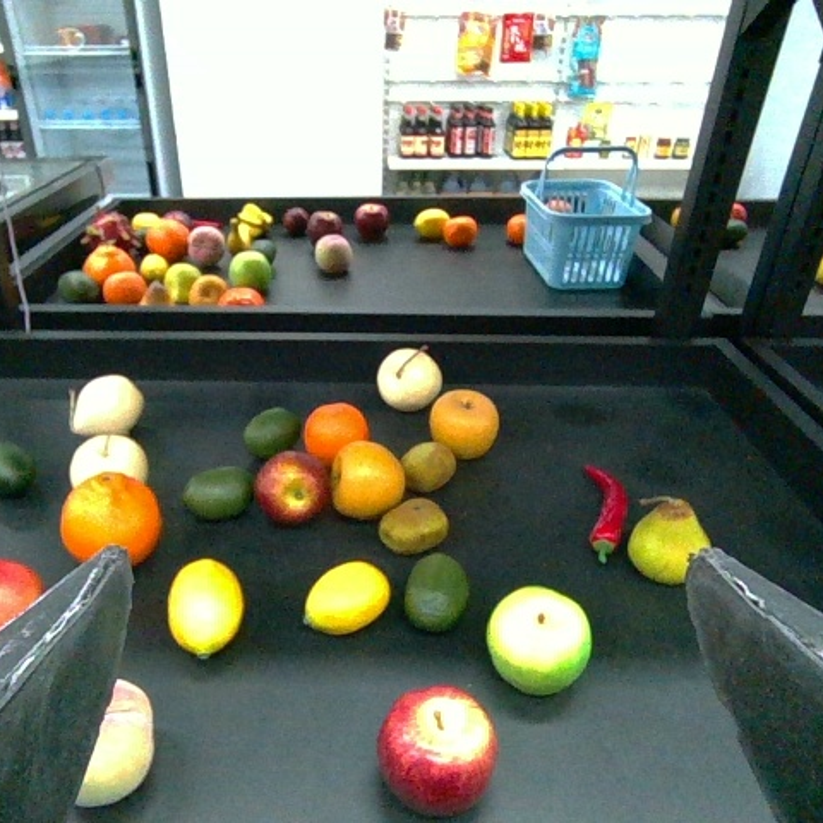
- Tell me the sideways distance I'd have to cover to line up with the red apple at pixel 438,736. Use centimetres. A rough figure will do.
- Right 5 centimetres
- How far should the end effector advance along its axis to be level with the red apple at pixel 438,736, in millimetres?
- 211 millimetres
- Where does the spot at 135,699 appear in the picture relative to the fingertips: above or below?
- Below
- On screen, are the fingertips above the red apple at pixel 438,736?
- Yes
